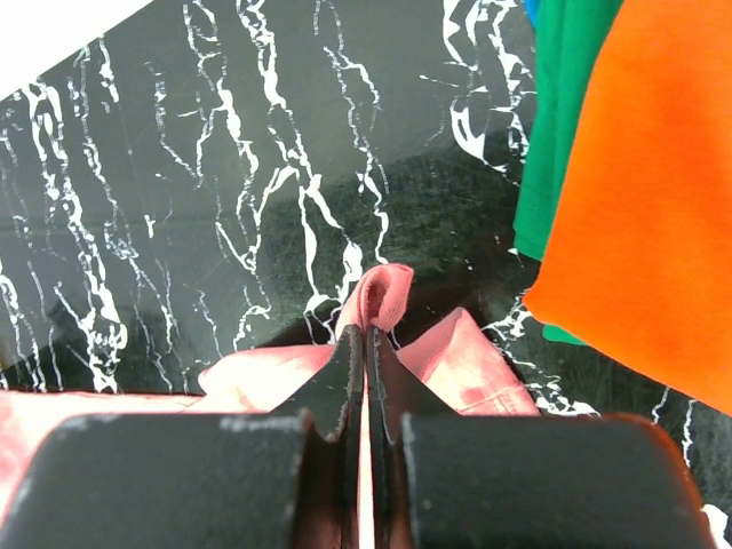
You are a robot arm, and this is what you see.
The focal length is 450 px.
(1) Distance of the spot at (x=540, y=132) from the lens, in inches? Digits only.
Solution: 6.8
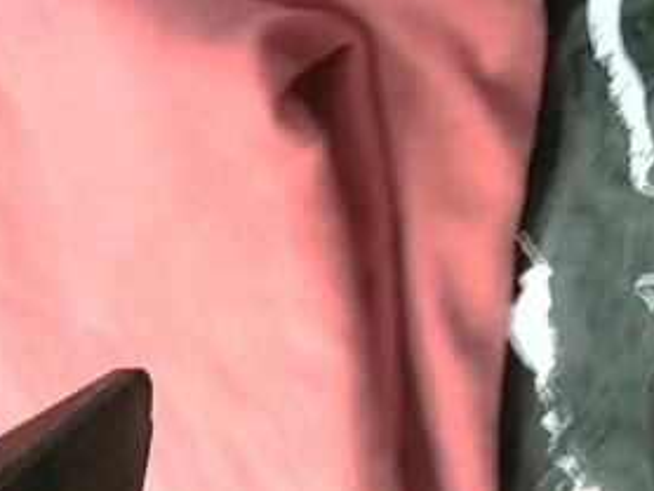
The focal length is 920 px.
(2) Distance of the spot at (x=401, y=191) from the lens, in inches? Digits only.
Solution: 7.3
